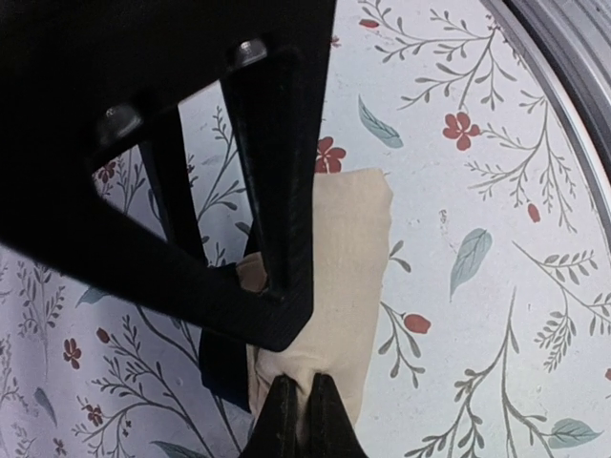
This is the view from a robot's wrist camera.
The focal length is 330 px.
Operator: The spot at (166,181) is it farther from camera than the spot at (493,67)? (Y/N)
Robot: N
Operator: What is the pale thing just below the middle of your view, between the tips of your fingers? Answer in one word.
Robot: Cloth
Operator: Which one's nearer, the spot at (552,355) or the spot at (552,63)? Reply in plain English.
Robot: Between the spot at (552,355) and the spot at (552,63), the one more in the foreground is the spot at (552,355).
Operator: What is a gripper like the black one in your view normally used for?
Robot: It is used for grasping and moving objects.
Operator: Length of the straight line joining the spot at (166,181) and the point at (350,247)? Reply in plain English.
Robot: The segment joining the spot at (166,181) and the point at (350,247) has a length of 2.4 inches.
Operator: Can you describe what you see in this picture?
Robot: My black gripper is holding a folded beige cloth, with some dark navy material beside it, over a white surface patterned with red flowers and grey-green leaves.
